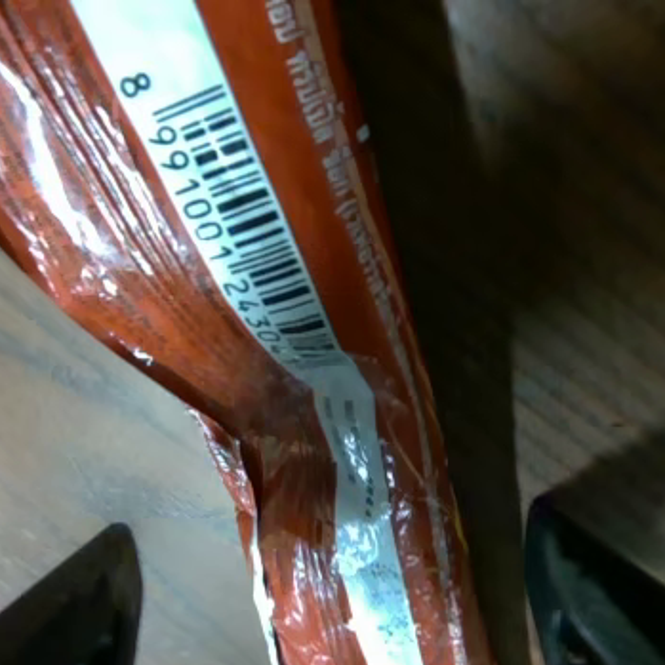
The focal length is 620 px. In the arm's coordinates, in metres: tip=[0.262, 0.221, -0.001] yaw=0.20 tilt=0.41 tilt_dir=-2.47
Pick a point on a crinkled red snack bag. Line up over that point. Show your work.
Crinkled red snack bag: at (138, 130)
Going straight down, the gripper lands at: (318, 567)
Offset right in the image: about -0.017 m
Offset up in the image: about 0.065 m
Image right, in the arm's axes = (cos(yaw), sin(yaw)) = (cos(0.20), sin(0.20)) = (0.980, 0.199)
Image up, in the arm's axes = (-sin(yaw), cos(yaw)) = (-0.199, 0.980)
Move = offset right * image right + offset up * image up = -0.017 * (0.980, 0.199) + 0.065 * (-0.199, 0.980) = (-0.030, 0.060) m
Goal = tip + move = (0.262, 0.221) + (-0.030, 0.060) = (0.232, 0.281) m
Length of the move = sqrt((-0.030)^2 + 0.060^2) = 0.067 m
Already lined up (within 0.02 m)? 0.067 >= 0.02, so no
